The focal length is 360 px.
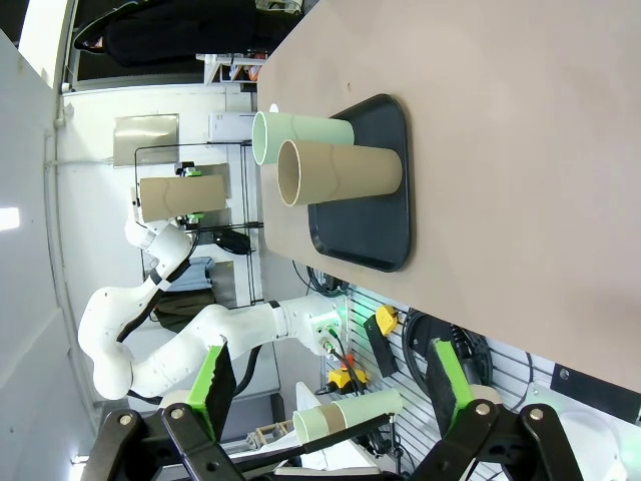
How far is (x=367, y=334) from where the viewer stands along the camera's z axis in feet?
2.894

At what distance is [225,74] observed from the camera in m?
3.346

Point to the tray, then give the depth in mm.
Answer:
(386, 225), 544 mm

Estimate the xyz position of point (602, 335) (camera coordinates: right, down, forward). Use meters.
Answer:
(0.248, 0.076, 0.249)

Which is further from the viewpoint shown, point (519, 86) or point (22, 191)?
point (22, 191)

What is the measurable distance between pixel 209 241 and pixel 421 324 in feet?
12.498

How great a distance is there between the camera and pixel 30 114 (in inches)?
101.68

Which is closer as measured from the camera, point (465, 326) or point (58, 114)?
point (465, 326)

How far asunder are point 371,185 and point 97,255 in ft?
14.242

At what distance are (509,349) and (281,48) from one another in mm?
892

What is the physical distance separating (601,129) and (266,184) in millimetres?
963

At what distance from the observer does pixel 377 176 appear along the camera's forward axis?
0.475 metres

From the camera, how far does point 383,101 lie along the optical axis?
49.6 cm

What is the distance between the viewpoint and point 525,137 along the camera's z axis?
0.308m

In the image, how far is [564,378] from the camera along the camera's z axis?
1.320 ft

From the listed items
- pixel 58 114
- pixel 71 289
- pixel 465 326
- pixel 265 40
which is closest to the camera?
pixel 465 326

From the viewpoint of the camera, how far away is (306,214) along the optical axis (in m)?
0.828

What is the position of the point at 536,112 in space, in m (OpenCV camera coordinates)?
(0.205, -0.132, 0.290)
